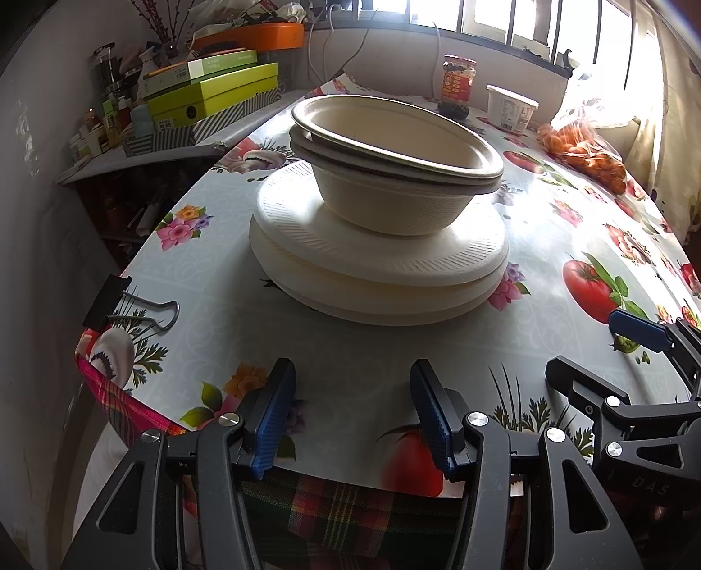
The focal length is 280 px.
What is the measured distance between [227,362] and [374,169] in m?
0.116

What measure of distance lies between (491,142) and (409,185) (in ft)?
1.258

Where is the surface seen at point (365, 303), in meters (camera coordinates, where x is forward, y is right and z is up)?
(0.125, 0.007, -0.009)

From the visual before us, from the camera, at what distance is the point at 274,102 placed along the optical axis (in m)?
0.540

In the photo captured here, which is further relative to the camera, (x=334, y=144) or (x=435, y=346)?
(x=435, y=346)

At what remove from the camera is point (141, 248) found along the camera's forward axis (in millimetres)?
186

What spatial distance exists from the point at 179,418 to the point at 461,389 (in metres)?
0.140

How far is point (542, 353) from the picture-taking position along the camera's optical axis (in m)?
0.130

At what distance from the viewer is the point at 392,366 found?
129 mm

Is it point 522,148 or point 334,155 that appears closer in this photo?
point 334,155

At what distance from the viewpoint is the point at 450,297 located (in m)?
0.127

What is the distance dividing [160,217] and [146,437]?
0.856m

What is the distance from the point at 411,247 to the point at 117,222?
3.149 feet

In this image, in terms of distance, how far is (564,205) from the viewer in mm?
251

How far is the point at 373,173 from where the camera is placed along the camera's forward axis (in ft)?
0.365

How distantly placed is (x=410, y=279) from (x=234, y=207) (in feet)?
0.570

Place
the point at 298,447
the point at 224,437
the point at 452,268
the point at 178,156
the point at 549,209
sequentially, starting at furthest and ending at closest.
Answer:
the point at 178,156 → the point at 549,209 → the point at 452,268 → the point at 298,447 → the point at 224,437

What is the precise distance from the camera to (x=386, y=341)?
138 mm

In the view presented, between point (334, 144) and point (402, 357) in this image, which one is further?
point (402, 357)

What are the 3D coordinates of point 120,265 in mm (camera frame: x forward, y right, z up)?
(789, -878, 85)

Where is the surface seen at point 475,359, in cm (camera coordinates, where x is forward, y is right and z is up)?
(13.0, 6.5, -3.8)

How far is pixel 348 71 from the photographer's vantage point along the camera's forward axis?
59.7cm

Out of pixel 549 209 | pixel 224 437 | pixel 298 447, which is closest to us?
pixel 224 437
